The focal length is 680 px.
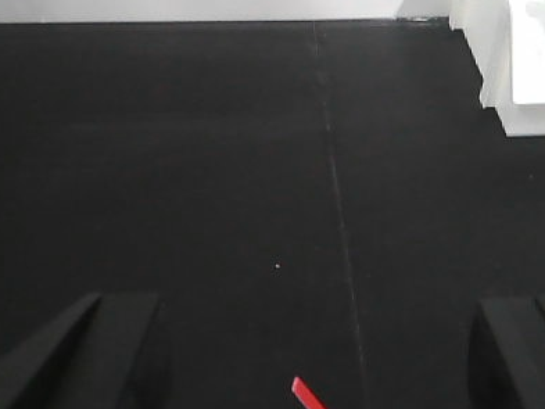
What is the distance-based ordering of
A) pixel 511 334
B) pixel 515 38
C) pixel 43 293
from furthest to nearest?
pixel 515 38, pixel 43 293, pixel 511 334

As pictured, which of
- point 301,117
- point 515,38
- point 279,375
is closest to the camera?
point 279,375

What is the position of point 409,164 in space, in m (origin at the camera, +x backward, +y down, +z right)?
(-0.560, -0.033, 0.114)

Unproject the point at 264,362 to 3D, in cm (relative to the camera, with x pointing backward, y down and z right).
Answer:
(-43.4, 9.8, -0.5)

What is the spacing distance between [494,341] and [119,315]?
2.18 inches

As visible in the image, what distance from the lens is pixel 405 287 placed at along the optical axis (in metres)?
0.471

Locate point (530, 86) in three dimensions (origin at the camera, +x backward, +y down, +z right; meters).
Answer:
(-0.523, -0.093, 0.203)

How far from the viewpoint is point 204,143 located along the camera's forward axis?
0.586 m

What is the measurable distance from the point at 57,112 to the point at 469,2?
15.90 inches

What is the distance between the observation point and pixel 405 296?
0.466m

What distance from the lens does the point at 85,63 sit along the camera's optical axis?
67.5cm

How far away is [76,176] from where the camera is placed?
559 mm

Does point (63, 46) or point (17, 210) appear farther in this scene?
point (63, 46)

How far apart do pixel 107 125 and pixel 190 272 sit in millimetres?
187

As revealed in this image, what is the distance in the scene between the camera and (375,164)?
56.1 centimetres

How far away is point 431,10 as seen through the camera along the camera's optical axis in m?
0.724

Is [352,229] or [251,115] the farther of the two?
[251,115]

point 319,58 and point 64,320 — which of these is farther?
point 319,58

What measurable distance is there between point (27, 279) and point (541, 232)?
1.212 feet

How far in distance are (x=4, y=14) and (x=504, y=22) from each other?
50.0 centimetres

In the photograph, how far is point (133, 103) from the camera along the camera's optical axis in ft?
2.062

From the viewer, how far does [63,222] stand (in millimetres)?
524

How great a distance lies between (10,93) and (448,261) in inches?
16.54
